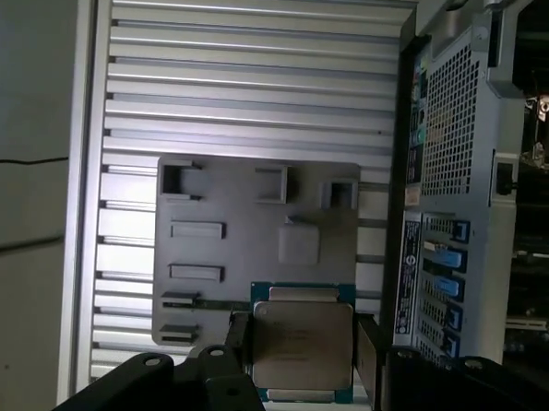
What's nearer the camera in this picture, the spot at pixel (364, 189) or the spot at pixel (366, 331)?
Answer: the spot at pixel (366, 331)
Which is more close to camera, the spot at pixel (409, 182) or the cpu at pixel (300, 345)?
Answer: the cpu at pixel (300, 345)
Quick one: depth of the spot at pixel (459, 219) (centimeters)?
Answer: 26.2 cm
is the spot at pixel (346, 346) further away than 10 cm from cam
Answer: yes
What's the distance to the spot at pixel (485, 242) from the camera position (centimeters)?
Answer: 22.6 cm
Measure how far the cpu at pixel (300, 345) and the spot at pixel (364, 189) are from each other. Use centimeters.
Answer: 26.9 cm
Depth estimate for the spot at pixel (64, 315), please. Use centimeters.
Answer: 40.2 cm
